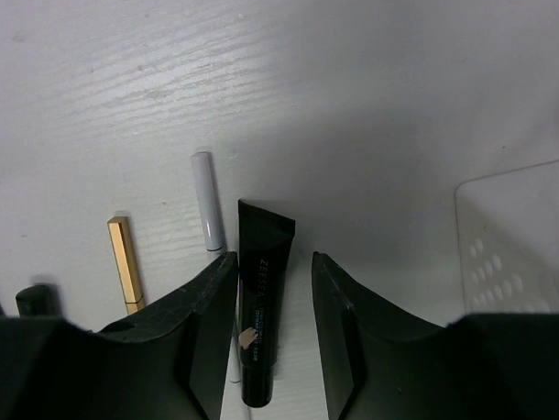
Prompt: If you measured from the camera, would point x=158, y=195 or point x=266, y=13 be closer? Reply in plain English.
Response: That's point x=266, y=13.

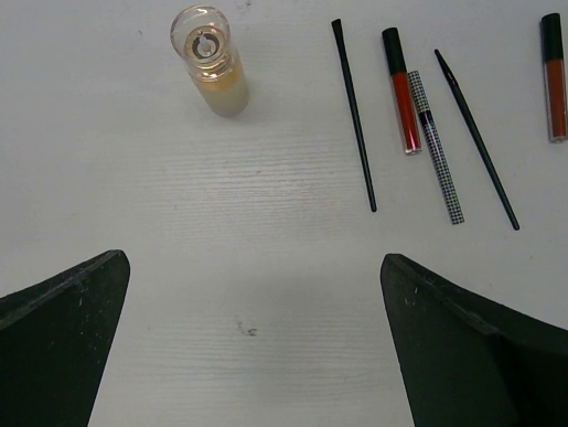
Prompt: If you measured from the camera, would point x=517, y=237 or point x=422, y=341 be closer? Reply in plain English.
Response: That's point x=422, y=341.

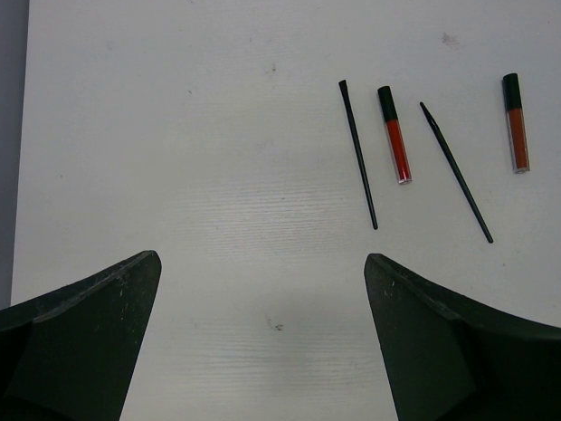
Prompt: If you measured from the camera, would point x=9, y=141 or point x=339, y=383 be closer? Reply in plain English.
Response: That's point x=339, y=383.

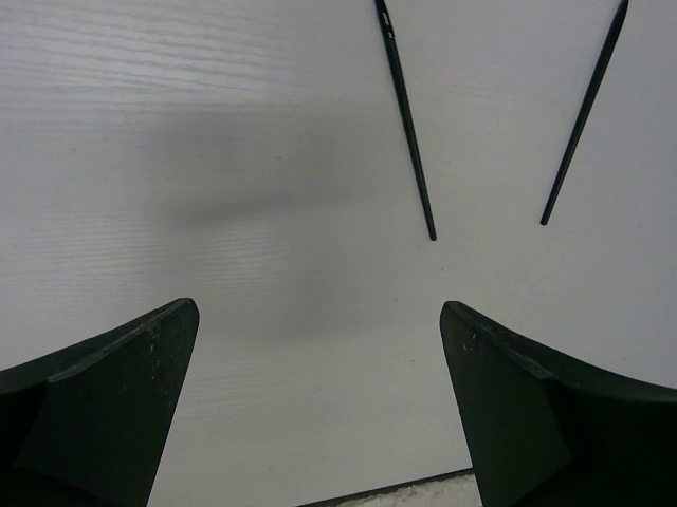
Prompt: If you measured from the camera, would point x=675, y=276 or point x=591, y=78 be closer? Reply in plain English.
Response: That's point x=591, y=78.

